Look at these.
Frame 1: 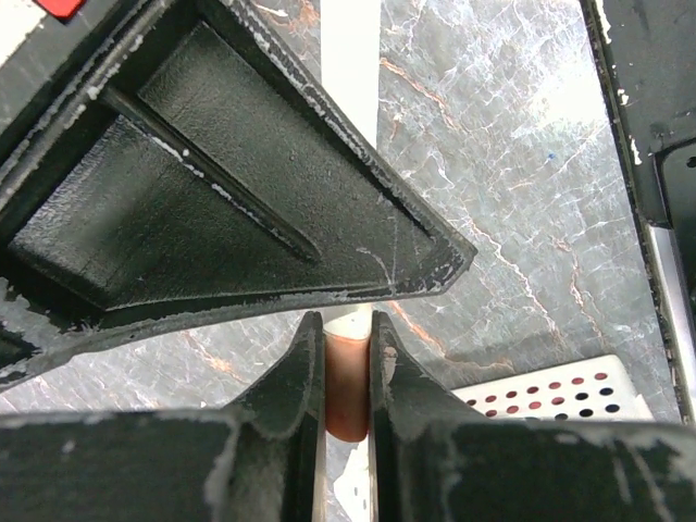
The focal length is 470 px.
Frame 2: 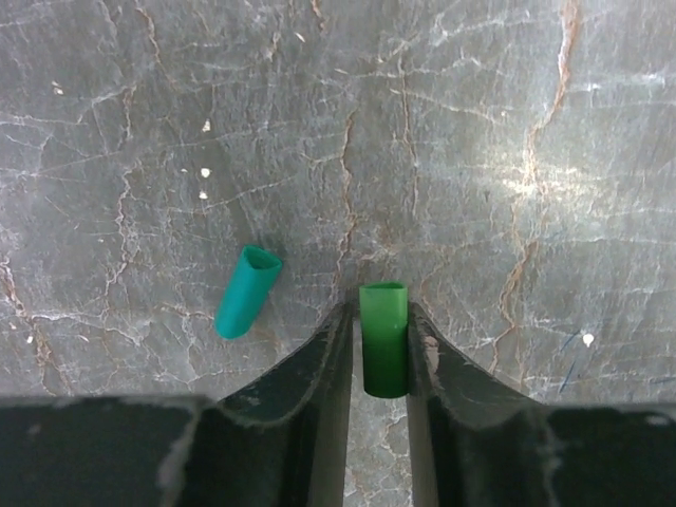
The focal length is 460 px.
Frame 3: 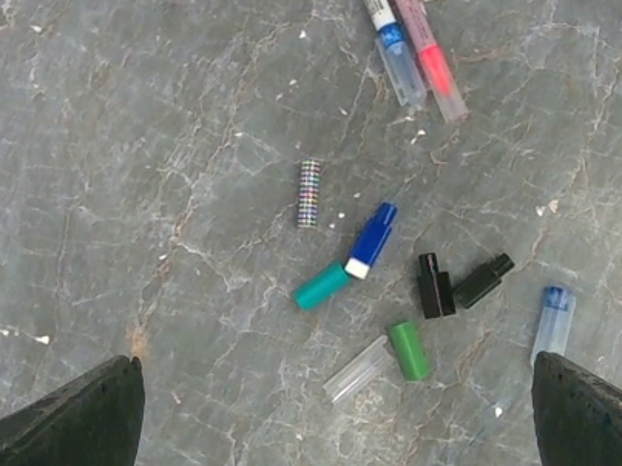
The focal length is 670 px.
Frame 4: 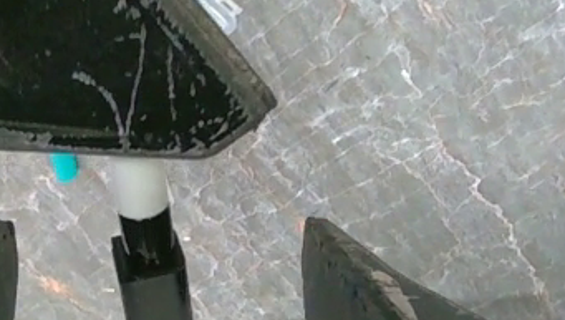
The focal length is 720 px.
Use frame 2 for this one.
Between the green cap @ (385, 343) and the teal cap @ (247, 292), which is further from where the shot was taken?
the teal cap
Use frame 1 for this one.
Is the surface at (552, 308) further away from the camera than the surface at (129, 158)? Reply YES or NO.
YES
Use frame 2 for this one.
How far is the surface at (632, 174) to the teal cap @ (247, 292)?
117 mm
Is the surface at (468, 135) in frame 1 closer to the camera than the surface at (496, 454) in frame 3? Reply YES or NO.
YES
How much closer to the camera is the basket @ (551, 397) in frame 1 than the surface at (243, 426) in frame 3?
58 mm
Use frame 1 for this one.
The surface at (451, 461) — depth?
33 mm
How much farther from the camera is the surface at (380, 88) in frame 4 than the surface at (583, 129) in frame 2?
204 mm
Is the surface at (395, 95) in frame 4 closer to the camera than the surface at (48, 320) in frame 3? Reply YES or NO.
YES
